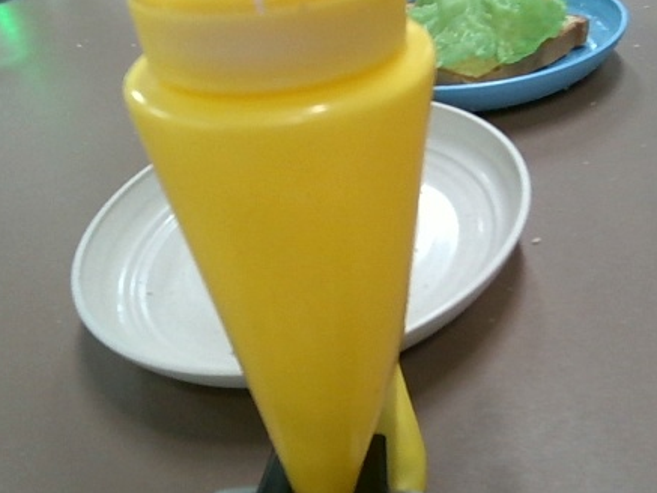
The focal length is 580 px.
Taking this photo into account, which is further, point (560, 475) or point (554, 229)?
point (554, 229)

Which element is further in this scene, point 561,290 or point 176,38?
point 561,290

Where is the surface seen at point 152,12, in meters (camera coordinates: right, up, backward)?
(-0.019, 0.026, -0.066)

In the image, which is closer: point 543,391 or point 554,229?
point 543,391

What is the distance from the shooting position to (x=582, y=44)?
37.3 cm

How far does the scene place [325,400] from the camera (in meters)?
0.099

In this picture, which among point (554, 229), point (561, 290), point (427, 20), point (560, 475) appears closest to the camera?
point (560, 475)

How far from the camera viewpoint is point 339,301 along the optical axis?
0.082 m

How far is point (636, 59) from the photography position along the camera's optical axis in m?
0.360

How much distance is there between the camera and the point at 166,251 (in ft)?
0.920

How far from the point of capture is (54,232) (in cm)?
33.5

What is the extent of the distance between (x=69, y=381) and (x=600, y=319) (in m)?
0.207

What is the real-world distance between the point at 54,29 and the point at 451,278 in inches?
25.46

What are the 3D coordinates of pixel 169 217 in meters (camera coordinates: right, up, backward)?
(-0.080, 0.015, -0.300)

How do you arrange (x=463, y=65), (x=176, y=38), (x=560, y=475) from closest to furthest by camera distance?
(x=176, y=38), (x=560, y=475), (x=463, y=65)

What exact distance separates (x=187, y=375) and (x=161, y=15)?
0.475 ft

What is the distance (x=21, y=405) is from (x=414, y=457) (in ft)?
0.533

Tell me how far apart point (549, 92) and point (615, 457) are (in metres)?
0.226

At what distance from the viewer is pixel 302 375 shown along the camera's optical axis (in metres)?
0.094

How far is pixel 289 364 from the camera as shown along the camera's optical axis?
92 millimetres

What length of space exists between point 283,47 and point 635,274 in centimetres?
20.0

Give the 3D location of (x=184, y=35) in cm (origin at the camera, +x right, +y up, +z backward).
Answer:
(-1.6, 2.3, -6.5)

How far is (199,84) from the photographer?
68 mm
